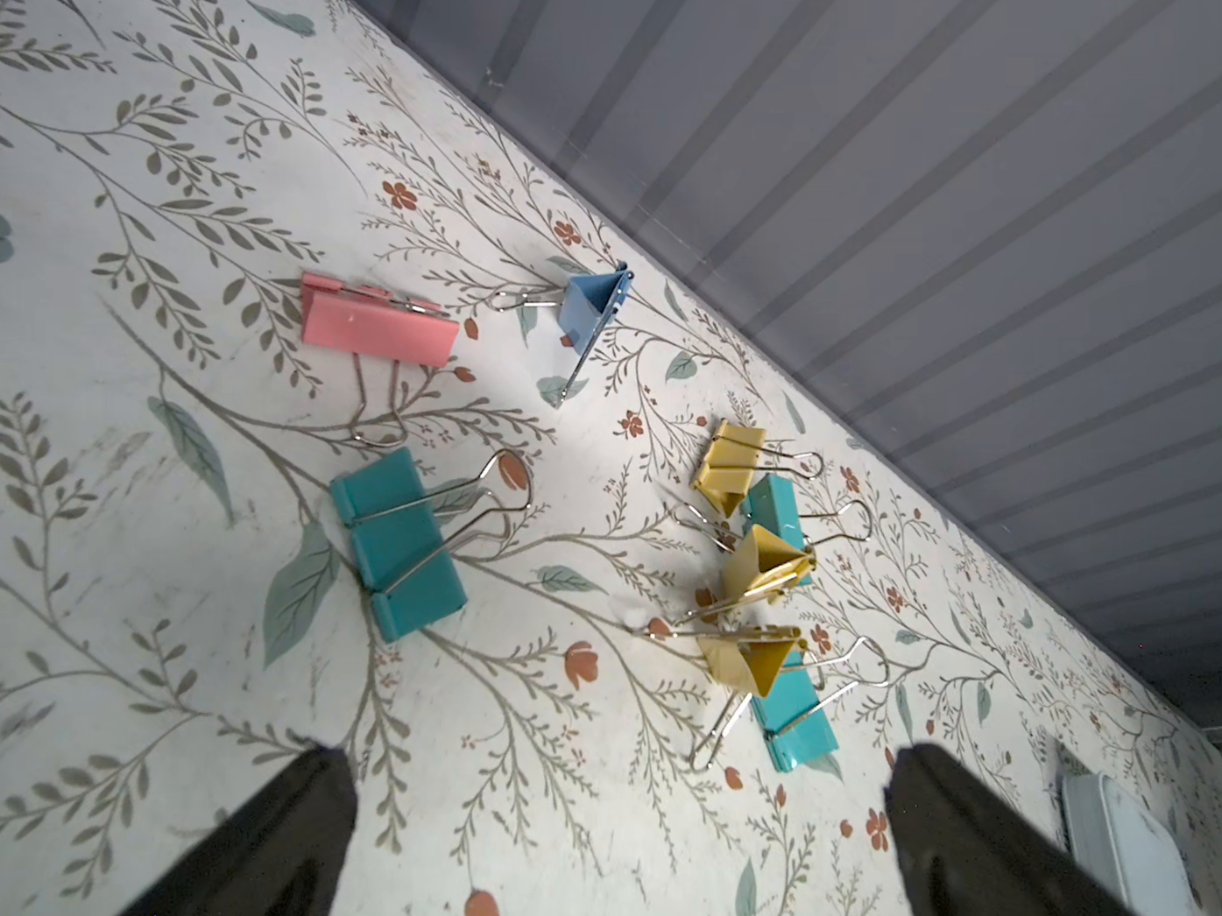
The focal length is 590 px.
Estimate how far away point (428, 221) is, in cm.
26.4
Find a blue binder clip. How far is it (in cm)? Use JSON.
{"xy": [400, 549], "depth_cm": 18.1}
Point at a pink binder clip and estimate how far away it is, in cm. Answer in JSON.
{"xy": [360, 320], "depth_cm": 20.4}
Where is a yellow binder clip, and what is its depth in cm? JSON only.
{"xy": [728, 466], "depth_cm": 29.8}
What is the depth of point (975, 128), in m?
0.32
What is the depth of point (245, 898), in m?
0.07
